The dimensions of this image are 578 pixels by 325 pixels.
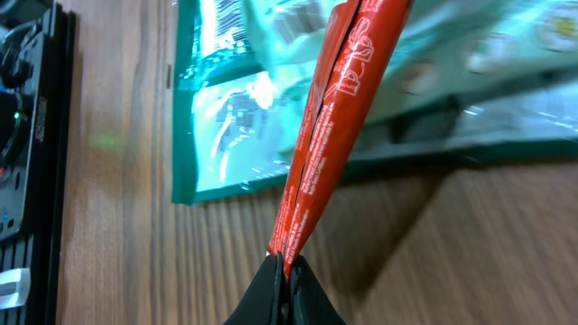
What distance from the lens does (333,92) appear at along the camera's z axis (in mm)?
75

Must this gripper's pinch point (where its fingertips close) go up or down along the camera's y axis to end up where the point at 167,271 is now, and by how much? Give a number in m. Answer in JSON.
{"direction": "down", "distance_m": 0.030}

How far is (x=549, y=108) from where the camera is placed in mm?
87

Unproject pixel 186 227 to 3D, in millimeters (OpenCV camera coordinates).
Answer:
(-59, 39, 173)

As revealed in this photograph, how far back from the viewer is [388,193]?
0.395 ft

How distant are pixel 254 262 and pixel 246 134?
0.211 ft

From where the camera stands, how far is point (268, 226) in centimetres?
14.5

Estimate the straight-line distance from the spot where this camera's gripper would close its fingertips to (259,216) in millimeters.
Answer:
56

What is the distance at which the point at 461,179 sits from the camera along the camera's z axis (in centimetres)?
10.8

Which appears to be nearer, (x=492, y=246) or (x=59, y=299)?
(x=492, y=246)

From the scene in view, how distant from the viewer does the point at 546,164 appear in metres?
0.097

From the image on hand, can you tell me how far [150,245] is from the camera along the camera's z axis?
18.5 centimetres

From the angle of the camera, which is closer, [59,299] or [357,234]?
[357,234]

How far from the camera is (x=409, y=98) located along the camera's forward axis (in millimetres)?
97

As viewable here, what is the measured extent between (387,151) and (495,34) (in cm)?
4.7

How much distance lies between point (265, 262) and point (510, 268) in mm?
81

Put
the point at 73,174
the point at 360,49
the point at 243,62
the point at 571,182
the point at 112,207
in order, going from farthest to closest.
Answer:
the point at 73,174, the point at 112,207, the point at 243,62, the point at 571,182, the point at 360,49

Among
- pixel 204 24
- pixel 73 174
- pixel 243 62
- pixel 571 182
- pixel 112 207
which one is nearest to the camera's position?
pixel 571 182

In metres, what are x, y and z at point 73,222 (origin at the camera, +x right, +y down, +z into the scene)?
(-0.172, 0.049, 0.235)

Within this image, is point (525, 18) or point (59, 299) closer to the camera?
point (525, 18)

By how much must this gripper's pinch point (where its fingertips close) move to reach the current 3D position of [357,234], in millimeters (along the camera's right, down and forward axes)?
(30, -4, 29)

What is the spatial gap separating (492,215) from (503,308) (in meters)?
0.030

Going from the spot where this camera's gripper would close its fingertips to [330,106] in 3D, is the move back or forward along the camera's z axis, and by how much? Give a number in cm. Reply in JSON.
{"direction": "back", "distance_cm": 2.0}

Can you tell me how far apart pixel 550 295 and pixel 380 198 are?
0.195 ft

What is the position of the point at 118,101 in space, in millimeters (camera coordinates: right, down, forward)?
(-139, -50, 242)

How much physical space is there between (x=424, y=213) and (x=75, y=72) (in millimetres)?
344

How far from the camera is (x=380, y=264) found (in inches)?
4.58
